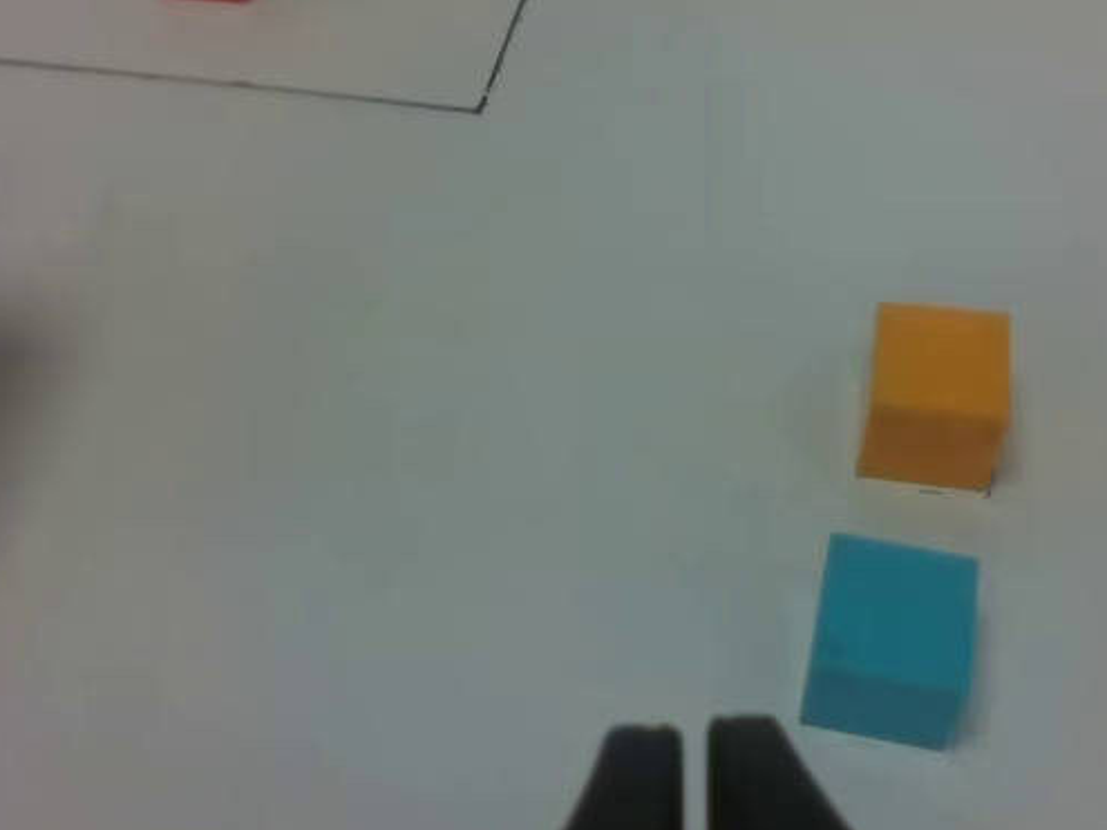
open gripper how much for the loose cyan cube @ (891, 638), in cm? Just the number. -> 4.1
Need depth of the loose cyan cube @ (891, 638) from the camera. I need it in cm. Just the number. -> 35.2
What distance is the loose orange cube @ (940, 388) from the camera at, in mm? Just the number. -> 396
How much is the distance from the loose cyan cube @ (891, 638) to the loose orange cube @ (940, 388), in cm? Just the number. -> 8.4
